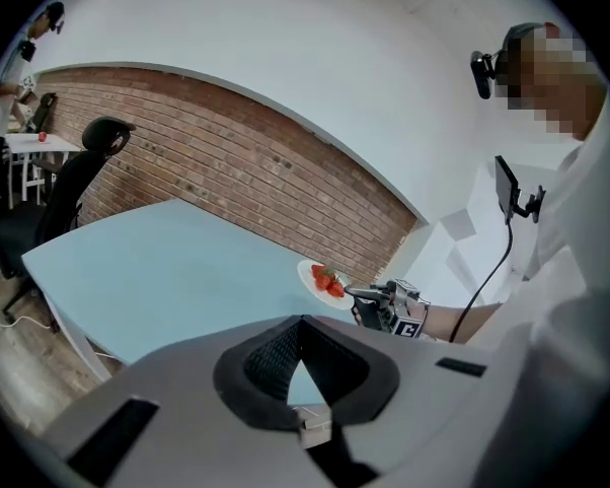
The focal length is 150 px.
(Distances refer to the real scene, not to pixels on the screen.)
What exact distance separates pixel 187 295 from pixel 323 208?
2.694ft

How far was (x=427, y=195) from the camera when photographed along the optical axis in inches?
34.60

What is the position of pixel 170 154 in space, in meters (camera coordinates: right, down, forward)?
(-0.764, -0.512, 0.622)

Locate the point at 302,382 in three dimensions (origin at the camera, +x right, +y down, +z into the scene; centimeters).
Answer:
(-0.3, 30.0, 26.3)

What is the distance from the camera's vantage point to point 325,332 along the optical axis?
0.083 metres

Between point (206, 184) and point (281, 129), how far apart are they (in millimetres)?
519

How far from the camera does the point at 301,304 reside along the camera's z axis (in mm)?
521

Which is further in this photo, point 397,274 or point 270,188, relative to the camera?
point 397,274

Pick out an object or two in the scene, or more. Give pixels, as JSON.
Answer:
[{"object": "plate", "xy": [310, 276]}]

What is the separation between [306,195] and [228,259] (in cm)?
57.6

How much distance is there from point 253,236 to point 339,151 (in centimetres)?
71.9

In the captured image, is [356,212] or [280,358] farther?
[356,212]

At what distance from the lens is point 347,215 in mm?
981

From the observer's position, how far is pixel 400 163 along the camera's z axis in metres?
0.772

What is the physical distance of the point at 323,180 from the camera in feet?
2.857

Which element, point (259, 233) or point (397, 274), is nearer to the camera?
point (259, 233)

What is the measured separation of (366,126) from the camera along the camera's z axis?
66.6cm

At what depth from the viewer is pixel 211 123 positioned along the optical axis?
623 millimetres
